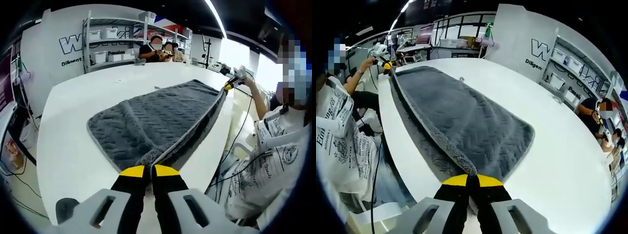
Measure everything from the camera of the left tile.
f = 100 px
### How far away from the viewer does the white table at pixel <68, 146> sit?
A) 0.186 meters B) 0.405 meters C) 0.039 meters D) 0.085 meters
A) 0.186 meters

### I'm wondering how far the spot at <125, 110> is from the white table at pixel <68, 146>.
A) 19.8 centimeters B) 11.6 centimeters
A) 19.8 centimeters

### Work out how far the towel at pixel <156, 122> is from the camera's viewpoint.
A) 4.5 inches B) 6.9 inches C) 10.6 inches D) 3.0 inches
C) 10.6 inches

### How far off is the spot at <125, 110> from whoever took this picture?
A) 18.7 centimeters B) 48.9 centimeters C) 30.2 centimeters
C) 30.2 centimeters

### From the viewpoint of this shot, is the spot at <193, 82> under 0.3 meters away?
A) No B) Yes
A) No

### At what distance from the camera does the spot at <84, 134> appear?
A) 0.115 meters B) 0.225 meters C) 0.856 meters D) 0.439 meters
B) 0.225 meters

